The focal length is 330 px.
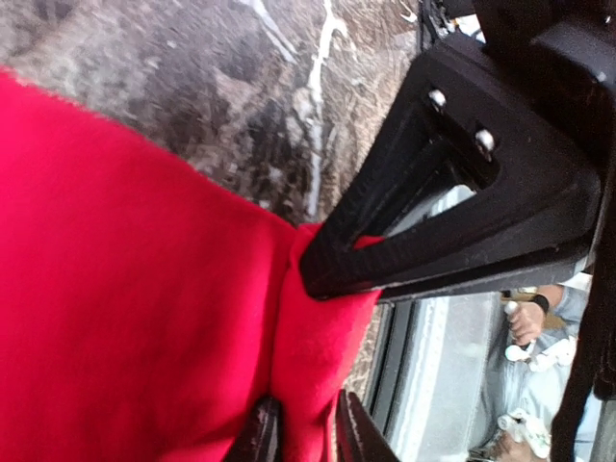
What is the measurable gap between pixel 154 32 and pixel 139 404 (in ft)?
0.30

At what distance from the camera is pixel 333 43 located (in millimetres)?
140

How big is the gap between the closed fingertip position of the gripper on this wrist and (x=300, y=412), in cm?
0.8

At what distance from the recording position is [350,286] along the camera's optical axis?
0.09 metres

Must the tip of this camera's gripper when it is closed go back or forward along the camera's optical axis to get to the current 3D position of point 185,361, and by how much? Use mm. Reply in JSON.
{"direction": "back", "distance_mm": 19}

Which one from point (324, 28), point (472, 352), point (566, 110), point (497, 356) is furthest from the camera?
point (497, 356)

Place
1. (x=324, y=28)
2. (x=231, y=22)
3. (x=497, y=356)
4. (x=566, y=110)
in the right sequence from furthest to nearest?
1. (x=497, y=356)
2. (x=324, y=28)
3. (x=231, y=22)
4. (x=566, y=110)

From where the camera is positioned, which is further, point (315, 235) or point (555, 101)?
point (315, 235)

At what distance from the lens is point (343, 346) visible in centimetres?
8.6

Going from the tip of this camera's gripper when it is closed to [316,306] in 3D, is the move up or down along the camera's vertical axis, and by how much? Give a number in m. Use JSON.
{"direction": "up", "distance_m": 0.031}

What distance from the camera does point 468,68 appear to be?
7.0 cm

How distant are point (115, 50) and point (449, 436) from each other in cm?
44.2

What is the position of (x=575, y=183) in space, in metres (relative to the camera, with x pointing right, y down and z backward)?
(0.049, -0.009, -0.045)

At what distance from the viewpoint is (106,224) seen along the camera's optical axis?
0.06 meters

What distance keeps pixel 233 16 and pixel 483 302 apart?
1.661ft

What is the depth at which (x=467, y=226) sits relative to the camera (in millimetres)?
62

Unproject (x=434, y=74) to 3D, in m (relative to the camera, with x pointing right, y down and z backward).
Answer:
(0.037, -0.043, -0.078)

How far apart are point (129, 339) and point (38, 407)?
25 mm

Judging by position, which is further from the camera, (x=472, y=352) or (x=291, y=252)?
(x=472, y=352)

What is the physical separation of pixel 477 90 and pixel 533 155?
23mm

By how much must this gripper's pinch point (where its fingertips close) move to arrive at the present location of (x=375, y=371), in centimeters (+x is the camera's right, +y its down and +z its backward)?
(3.7, 2.1, -6.9)

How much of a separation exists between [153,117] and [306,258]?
0.06 meters

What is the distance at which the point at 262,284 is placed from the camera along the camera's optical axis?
0.09m

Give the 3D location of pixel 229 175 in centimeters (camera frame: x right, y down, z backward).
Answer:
(-2.0, -1.6, -9.1)

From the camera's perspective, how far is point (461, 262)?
67mm

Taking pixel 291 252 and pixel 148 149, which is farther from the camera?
pixel 291 252

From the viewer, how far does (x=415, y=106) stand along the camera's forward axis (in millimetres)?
85
